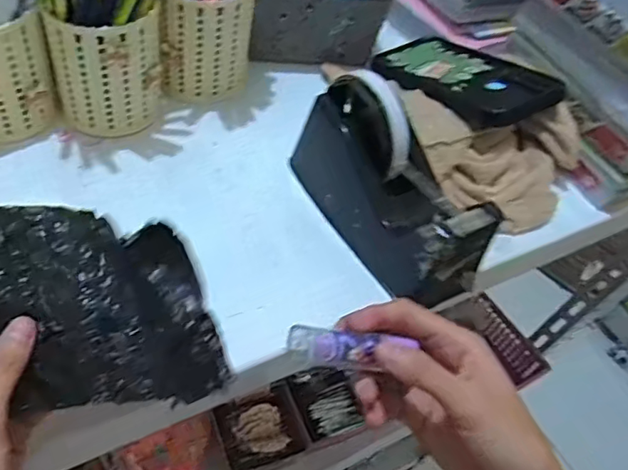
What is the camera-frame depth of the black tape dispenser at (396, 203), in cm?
37.4
